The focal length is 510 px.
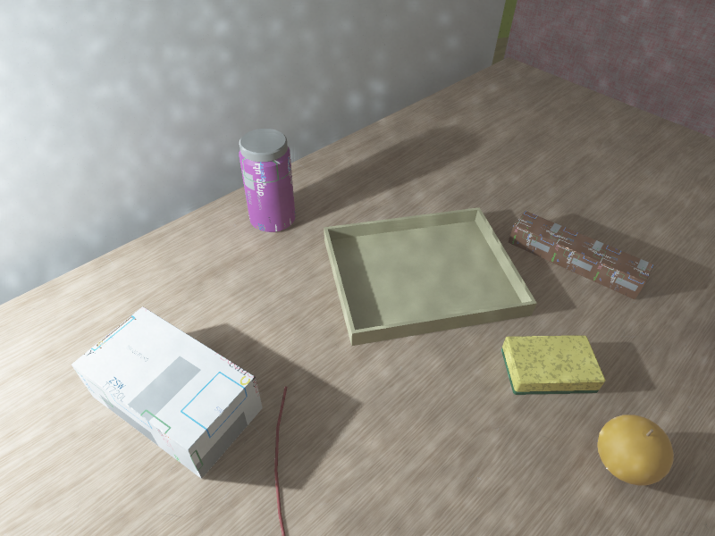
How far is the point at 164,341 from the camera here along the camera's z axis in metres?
0.565

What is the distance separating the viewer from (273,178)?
2.350 ft

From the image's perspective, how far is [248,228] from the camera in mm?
798

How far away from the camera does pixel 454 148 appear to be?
3.173 ft

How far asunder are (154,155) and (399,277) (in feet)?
1.364

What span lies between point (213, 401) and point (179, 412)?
33 millimetres

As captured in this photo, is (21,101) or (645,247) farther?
(645,247)

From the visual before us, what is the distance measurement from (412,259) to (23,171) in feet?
1.745

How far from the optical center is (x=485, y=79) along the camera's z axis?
1.166 metres

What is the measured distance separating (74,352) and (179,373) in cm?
18.8

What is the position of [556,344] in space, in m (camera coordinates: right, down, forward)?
(0.242, 0.093, 0.624)

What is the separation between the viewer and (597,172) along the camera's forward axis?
3.030 ft

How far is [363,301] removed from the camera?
0.696m

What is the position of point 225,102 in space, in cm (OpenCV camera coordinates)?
(-21.1, -26.5, 82.0)

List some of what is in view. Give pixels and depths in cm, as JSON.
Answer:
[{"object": "tray", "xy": [423, 275], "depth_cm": 73.3}, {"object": "jar", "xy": [267, 179], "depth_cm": 71.4}, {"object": "box", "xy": [581, 255], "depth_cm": 72.3}, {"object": "sponge", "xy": [551, 364], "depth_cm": 60.3}]

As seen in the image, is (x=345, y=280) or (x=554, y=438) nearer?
(x=554, y=438)

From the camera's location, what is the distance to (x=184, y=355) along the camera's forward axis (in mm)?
553

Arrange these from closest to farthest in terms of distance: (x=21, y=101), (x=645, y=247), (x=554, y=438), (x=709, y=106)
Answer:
(x=554, y=438) < (x=21, y=101) < (x=645, y=247) < (x=709, y=106)
